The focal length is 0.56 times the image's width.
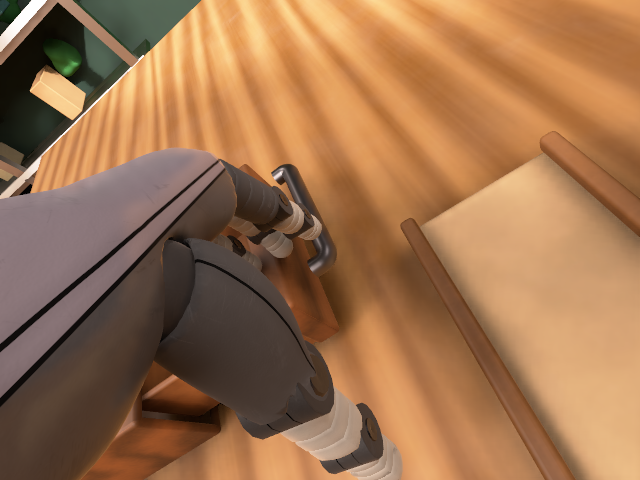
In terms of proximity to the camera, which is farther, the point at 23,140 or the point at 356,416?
the point at 23,140

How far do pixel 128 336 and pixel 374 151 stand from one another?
272mm

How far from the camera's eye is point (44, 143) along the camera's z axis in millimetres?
2664

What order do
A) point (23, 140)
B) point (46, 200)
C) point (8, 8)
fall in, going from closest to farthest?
point (46, 200) → point (8, 8) → point (23, 140)

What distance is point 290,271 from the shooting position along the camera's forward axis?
21.9 centimetres

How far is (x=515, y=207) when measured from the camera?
0.20m

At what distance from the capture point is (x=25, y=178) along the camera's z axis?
8.029 ft

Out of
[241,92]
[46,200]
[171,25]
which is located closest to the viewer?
[46,200]

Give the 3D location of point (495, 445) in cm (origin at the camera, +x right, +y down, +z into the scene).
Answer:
(8.3, 9.8, 17.3)

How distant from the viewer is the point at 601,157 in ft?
0.68

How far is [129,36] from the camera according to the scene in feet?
8.06

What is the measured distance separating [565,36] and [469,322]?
22.2 centimetres

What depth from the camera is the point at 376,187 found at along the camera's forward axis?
0.28 m

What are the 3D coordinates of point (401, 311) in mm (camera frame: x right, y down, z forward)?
(51, 45, 228)

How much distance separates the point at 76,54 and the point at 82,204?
303.0cm

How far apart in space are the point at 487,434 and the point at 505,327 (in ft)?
0.17

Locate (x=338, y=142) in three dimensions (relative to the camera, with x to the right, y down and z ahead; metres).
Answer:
(0.017, -0.089, 0.333)

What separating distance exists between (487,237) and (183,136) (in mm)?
444

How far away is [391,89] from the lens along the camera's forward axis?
0.33 meters

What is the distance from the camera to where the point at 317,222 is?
201 millimetres

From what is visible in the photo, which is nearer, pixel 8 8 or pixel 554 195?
pixel 554 195

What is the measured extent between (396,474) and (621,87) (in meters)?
0.25

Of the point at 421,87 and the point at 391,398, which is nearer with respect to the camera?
the point at 391,398
